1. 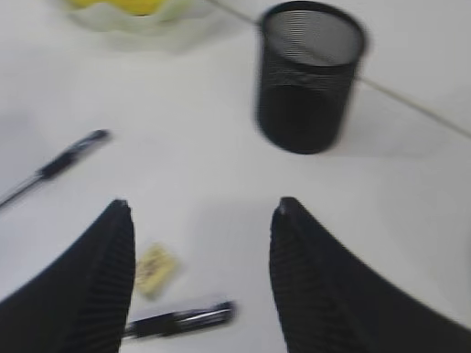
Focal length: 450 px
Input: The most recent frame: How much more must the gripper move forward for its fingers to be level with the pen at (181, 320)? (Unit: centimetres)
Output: 11
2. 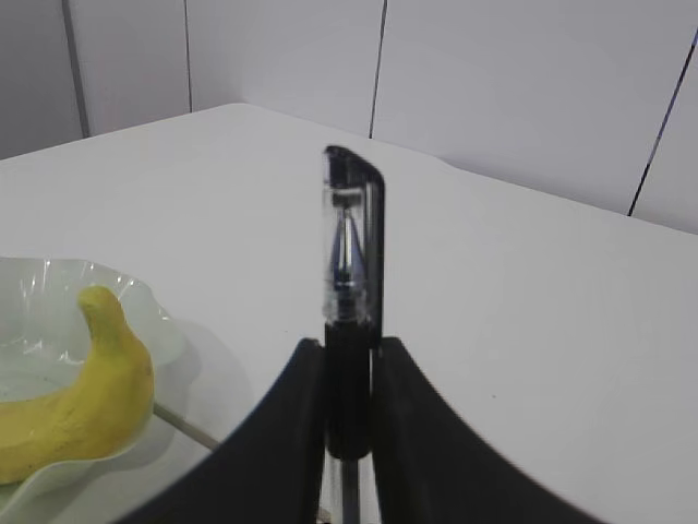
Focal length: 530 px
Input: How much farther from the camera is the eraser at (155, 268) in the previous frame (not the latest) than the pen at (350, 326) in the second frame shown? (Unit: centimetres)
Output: 20
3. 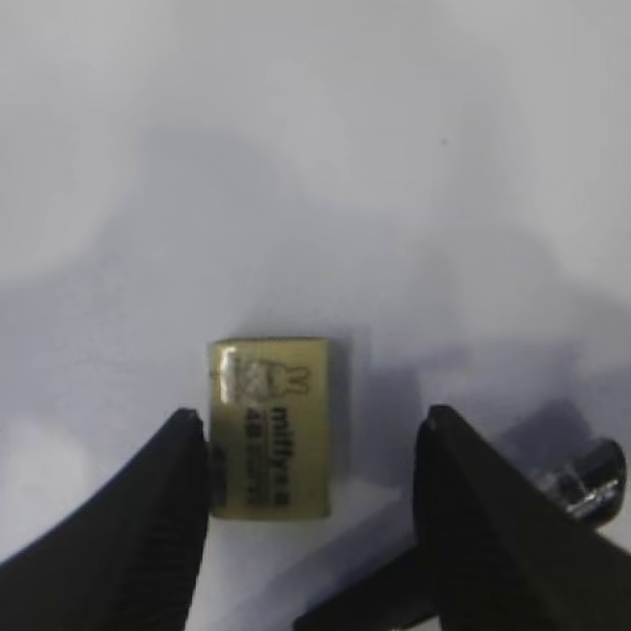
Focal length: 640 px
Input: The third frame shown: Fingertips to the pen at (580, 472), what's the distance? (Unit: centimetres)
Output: 5
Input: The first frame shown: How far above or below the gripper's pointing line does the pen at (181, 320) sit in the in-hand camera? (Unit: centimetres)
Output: 17 down
